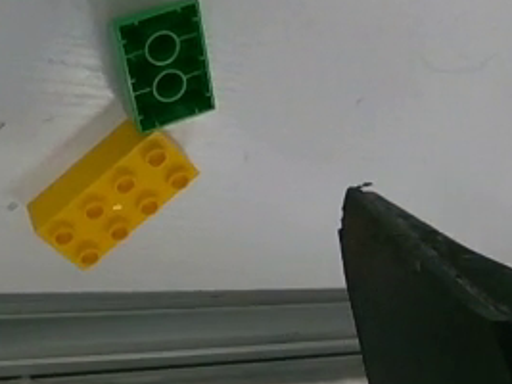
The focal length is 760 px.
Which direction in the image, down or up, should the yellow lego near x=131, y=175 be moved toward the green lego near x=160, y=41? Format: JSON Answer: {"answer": "up"}
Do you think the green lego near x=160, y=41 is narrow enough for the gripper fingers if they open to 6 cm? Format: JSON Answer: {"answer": true}
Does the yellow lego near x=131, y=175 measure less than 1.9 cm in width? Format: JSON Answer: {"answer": false}
